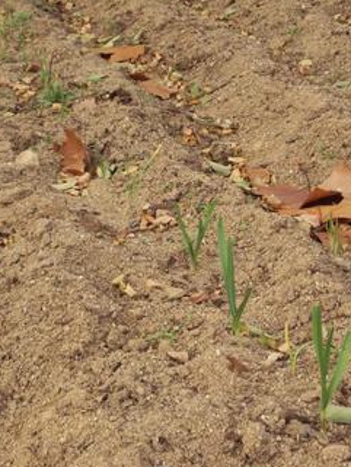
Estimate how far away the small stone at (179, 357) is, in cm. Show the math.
Endpoints: (167, 356), (189, 356)
Actual size ~ 5.2 cm
Apparent size = 189 - 167 = 22 px
Focal length ~ 850 px
Depth = focal length * actual size / apparent size = 850 * 5.2 / 22 = 200.9 cm
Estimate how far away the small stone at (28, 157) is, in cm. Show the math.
Endpoints: (14, 160), (39, 159)
Actual size ~ 8.1 cm
Apparent size = sqrt((39 - 14)**2 + (160 - 159)**2) = 25 px
Depth = focal length * actual size / apparent size = 850 * 8.1 / 25 = 275.4 cm
